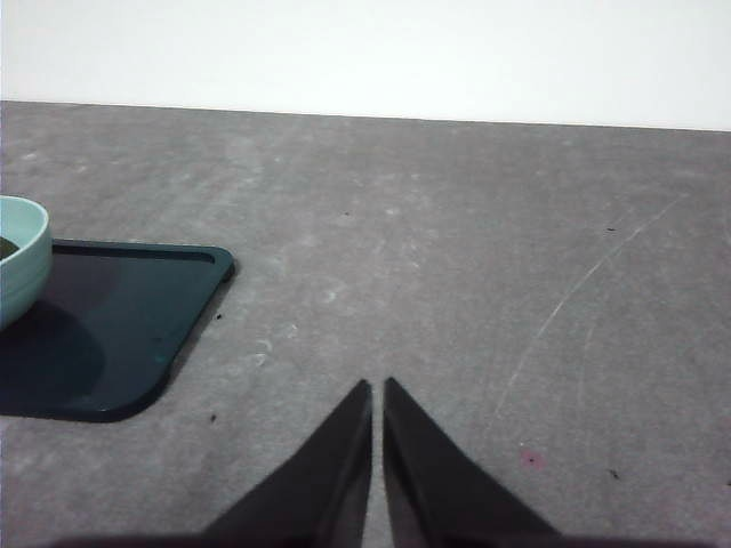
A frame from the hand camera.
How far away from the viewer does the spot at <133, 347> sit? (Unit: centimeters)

30.3 cm

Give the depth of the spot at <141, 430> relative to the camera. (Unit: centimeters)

25.8 cm

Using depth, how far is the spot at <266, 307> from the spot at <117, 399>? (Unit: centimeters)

10.6 cm

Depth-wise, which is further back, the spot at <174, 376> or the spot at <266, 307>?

the spot at <266, 307>

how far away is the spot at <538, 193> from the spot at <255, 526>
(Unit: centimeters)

47.3 cm

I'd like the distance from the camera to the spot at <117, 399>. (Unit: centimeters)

26.6 cm

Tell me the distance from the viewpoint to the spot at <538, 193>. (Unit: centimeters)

49.4 cm

